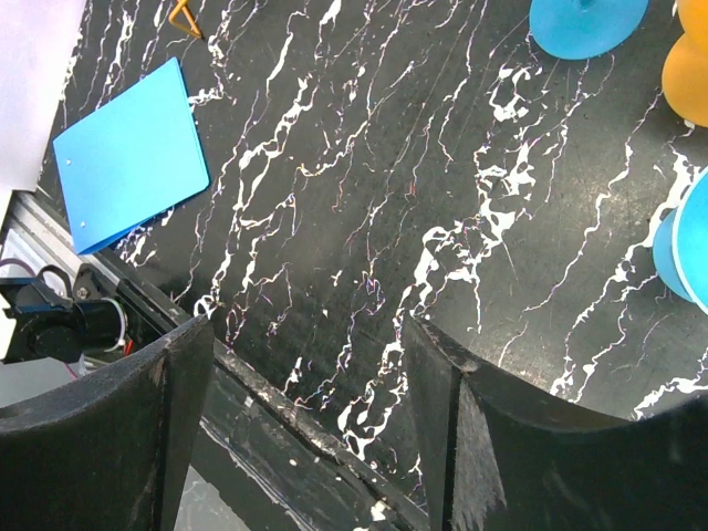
### How far does pixel 310,469 lie from the point of view of this shot?
About 18.0 inches.

### Roughly how far is pixel 310,469 from pixel 60,143 in the actual scene?
Best guess: 20.3 inches.

### Give me the range from the camera to pixel 60,143.
It's roughly 23.9 inches from the lens.

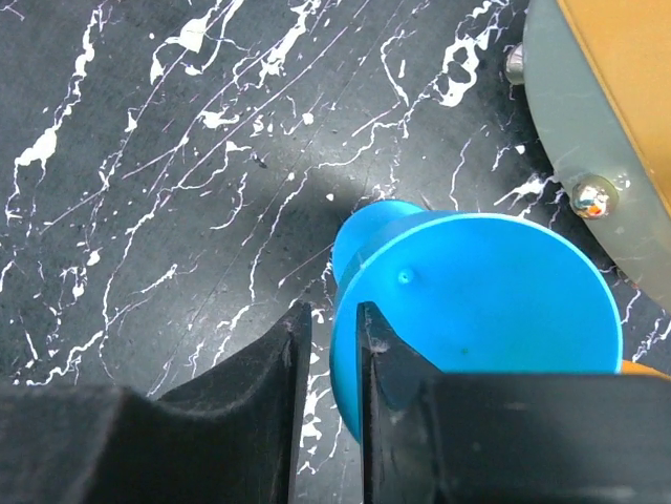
### How far does pixel 33,343 lie from the point of view of this shot?
About 11.1 inches.

### Roughly how far is pixel 232,179 from pixel 33,343 in the actual scene?
Best guess: 6.2 inches.

### Give me the range from the camera to pixel 256,310.
It's roughly 11.4 inches from the lens.

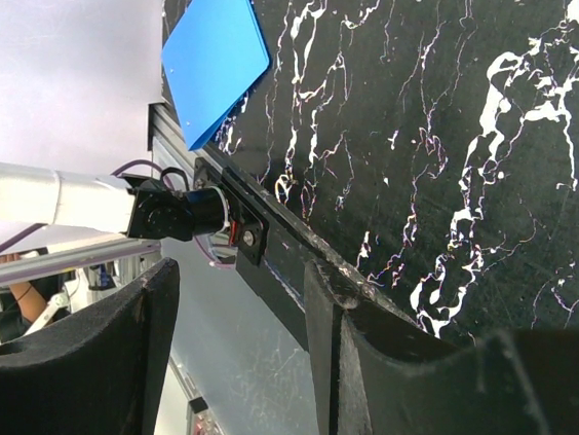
### How far does pixel 544,136 lie from the point of view of this shot?
About 10.5 inches.

### Roughly how far is pixel 76,32 from pixel 370,287 in the actual scene?
Best guess: 23.0 inches.

### Give me the range from the camera to pixel 248,323.
It's roughly 25.1 inches from the lens.

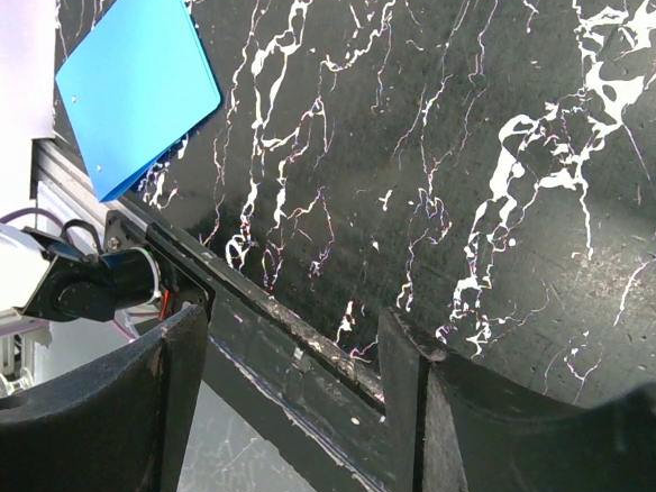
### How far does pixel 412,76 lie from the point of view of this shot?
About 12.7 inches.

### Roughly how far is pixel 87,309 from pixel 452,140 in the actual scene?
Best guess: 14.2 inches.

### Give me the range from the camera to pixel 638,183.
It's roughly 10.1 inches from the lens.

